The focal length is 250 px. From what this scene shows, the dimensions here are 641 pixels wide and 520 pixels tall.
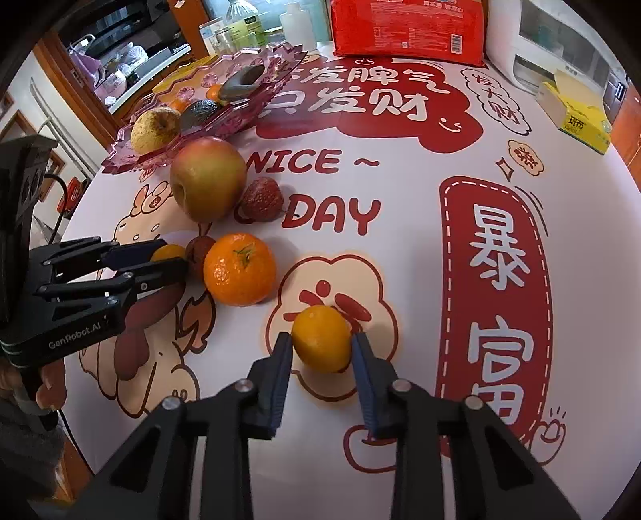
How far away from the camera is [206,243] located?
0.156m

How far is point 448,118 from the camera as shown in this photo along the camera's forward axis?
0.672 ft

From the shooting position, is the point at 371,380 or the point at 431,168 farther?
the point at 431,168

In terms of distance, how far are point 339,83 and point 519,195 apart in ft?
0.876

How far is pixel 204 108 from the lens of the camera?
19.1 cm

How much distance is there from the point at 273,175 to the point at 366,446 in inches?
8.61

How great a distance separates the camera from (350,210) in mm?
175

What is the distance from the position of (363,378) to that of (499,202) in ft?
0.589

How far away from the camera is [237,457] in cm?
4.8

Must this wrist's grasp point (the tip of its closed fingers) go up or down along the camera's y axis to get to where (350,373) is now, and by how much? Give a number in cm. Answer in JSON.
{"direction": "down", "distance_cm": 2.1}

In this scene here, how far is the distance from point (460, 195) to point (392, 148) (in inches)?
2.97

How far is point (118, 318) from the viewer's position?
0.300 feet

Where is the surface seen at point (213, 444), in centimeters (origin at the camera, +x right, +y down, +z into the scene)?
(-3.0, 4.7, 5.1)

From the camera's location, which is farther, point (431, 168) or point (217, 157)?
point (431, 168)

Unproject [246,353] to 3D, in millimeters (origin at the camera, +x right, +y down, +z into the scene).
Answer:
(-48, 51, 148)

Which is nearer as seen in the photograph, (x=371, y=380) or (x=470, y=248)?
(x=371, y=380)

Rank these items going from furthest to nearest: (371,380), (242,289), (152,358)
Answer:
(152,358) → (242,289) → (371,380)

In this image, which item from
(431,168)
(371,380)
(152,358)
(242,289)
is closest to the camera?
(371,380)

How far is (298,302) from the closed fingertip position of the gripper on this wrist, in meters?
0.036

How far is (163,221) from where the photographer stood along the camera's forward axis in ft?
0.685

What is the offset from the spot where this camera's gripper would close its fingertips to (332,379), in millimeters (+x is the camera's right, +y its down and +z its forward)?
(5, 24, 5)

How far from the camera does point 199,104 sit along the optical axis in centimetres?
19.4

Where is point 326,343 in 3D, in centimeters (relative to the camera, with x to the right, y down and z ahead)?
(0.2, 3.3, 11.8)

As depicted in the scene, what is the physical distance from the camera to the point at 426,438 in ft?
0.174

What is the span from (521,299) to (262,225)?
0.201m

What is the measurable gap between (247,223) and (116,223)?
0.218 metres

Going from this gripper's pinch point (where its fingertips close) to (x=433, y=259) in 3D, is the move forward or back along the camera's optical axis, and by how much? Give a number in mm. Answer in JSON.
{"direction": "forward", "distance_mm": 22}
